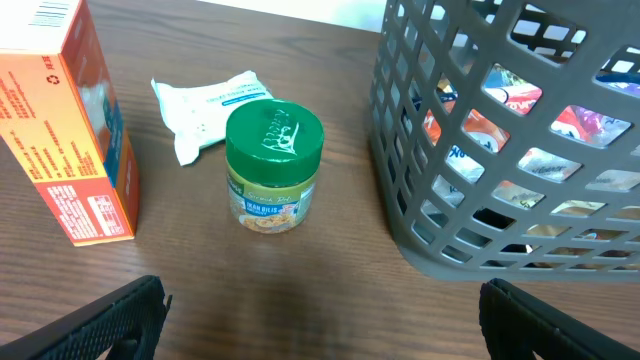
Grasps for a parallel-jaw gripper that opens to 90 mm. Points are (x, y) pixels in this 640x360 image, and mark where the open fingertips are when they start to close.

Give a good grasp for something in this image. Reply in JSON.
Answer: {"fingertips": [[212, 154], [330, 164]]}

